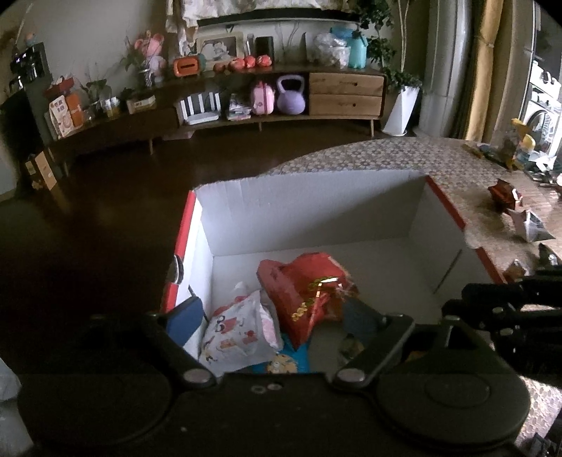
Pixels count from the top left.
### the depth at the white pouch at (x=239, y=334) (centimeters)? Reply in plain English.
Its depth is about 21.0 centimeters.

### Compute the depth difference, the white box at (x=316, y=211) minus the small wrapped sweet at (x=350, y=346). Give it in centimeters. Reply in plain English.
About 6.9 centimeters.

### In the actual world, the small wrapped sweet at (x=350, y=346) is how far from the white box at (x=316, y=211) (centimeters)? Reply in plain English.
My estimate is 15.6 centimeters.

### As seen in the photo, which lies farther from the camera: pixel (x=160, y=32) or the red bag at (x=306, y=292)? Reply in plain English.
The farther one is pixel (x=160, y=32).

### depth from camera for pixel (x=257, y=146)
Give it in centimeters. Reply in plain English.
Pixel (x=257, y=146) sits about 157.9 centimeters away.

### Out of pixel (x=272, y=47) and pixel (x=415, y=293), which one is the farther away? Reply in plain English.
I'd go with pixel (x=272, y=47).

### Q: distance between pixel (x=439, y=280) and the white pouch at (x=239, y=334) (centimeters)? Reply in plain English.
~23.2 centimeters

